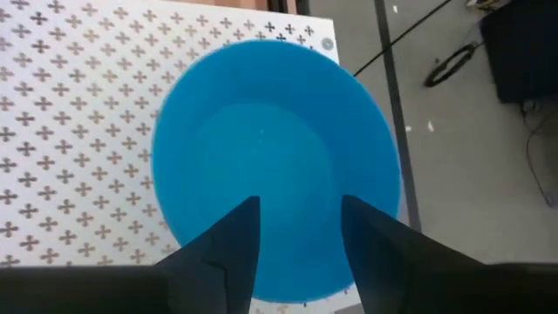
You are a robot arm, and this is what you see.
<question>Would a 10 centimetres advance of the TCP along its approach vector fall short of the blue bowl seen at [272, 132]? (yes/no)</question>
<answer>No.</answer>
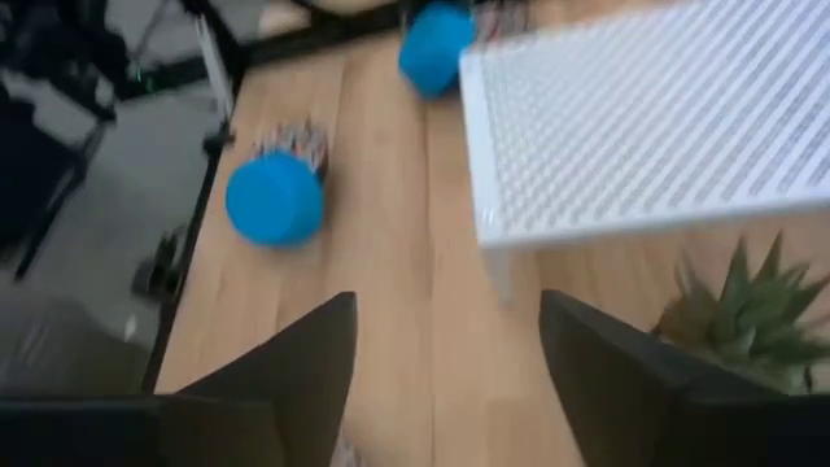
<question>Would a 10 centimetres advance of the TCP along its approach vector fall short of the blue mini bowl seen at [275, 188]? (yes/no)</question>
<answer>Yes.</answer>
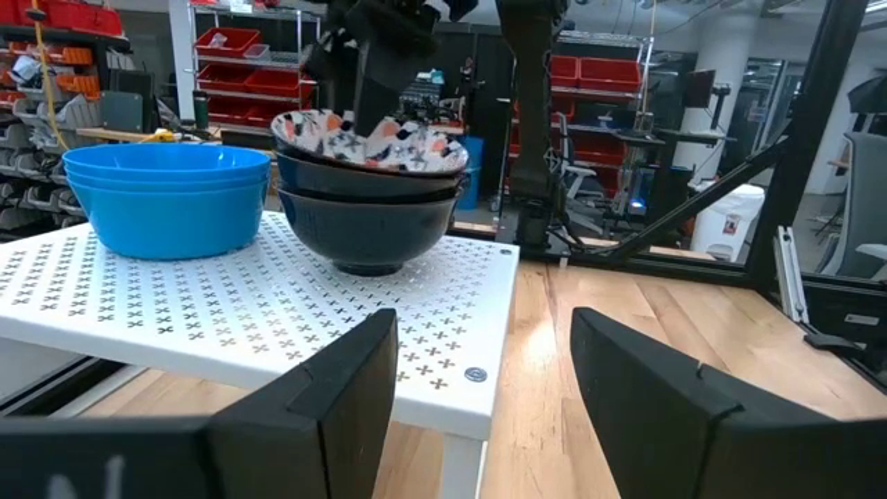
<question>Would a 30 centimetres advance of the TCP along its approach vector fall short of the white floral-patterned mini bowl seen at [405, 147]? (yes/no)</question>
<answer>No.</answer>
